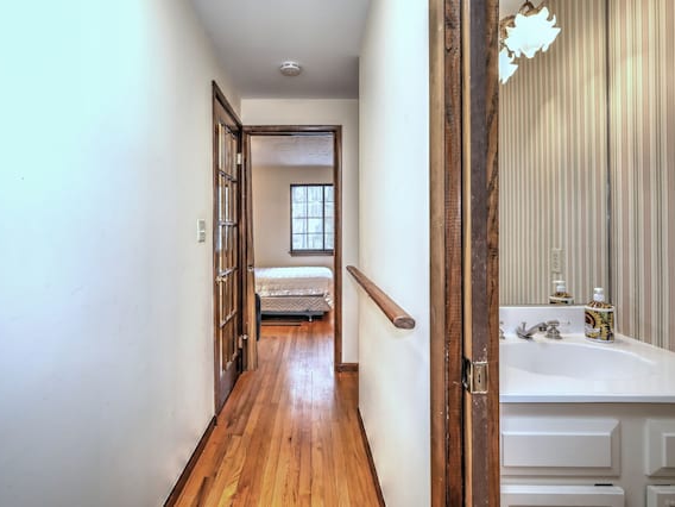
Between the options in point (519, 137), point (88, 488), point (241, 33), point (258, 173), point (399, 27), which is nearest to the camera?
point (88, 488)

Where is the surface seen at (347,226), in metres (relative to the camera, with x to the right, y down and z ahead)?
(0.09, -0.24, 3.40)

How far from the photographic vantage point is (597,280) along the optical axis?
1.53m

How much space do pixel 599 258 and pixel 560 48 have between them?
2.86ft

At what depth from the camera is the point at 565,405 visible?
0.95 meters

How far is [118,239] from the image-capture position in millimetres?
1258

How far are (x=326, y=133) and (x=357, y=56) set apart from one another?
35.9 inches

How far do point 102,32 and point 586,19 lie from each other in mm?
1764

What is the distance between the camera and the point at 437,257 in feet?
2.66

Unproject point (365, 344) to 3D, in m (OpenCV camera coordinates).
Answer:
(0.17, 0.55, 2.34)

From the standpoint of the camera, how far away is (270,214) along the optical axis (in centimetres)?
738

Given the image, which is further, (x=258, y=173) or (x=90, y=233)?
(x=258, y=173)

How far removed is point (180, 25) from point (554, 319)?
2.13 metres

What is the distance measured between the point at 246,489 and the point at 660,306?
1857mm

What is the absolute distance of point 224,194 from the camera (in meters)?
2.82

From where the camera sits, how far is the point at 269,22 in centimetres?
217

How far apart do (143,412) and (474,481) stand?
1.22 metres

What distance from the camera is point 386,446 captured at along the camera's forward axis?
152 centimetres

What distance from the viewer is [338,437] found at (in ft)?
7.44

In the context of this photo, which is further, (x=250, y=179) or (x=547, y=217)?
(x=250, y=179)

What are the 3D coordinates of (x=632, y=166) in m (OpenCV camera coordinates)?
(1.11, -0.33, 1.41)

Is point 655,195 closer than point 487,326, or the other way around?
point 487,326

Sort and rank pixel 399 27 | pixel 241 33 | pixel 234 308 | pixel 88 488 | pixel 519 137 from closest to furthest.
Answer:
pixel 88 488, pixel 399 27, pixel 519 137, pixel 241 33, pixel 234 308
